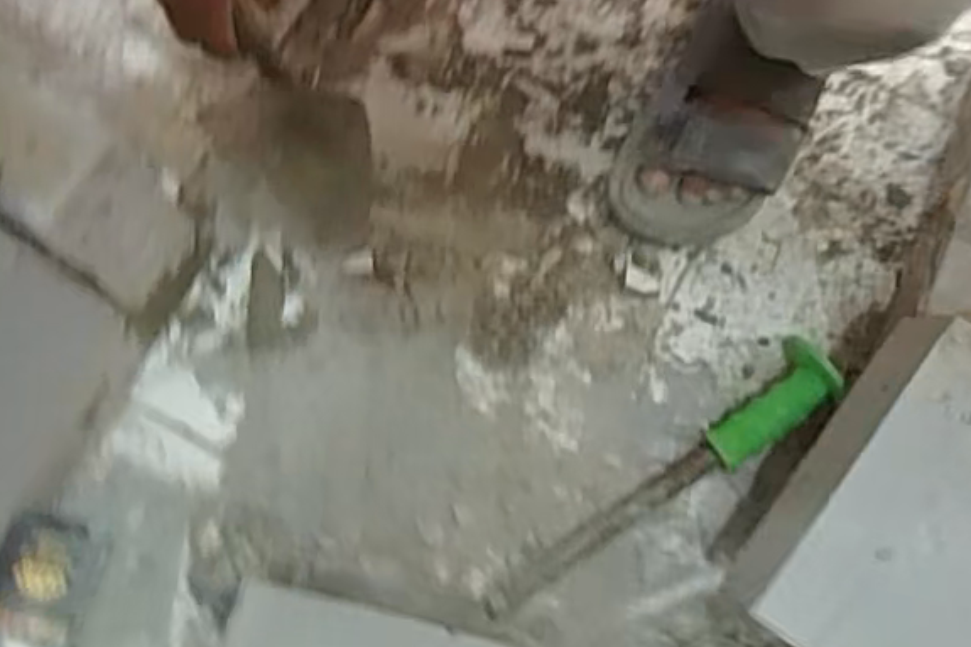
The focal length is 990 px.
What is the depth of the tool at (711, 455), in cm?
68.0
